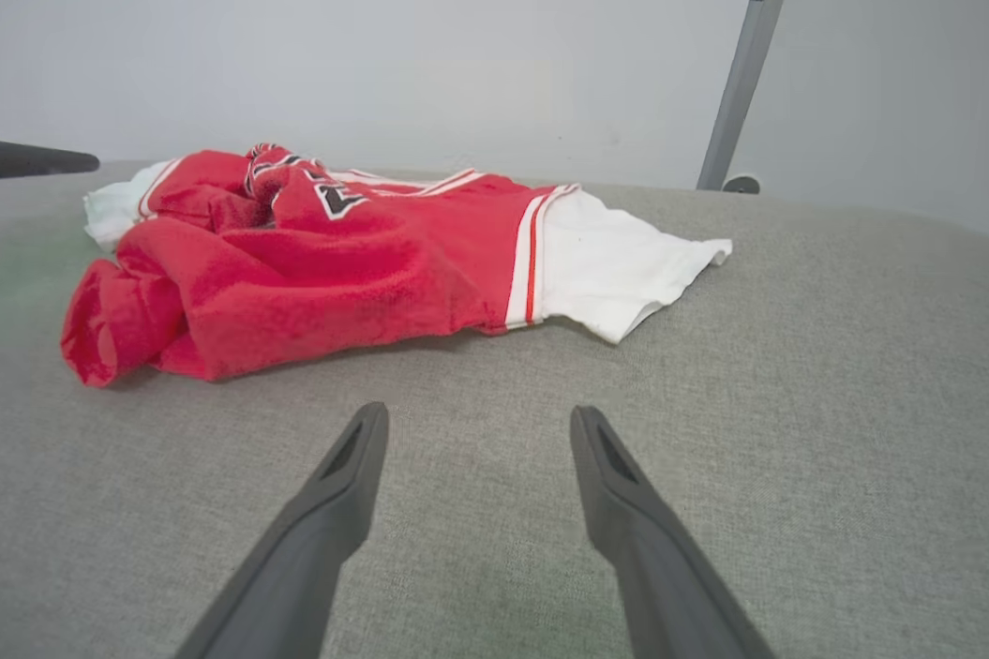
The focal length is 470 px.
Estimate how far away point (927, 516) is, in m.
0.182
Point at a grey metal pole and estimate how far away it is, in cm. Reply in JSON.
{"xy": [732, 93], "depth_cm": 47.7}
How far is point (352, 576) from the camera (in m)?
0.180
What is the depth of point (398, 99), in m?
0.548
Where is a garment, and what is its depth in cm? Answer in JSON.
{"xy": [325, 262], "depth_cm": 22.6}
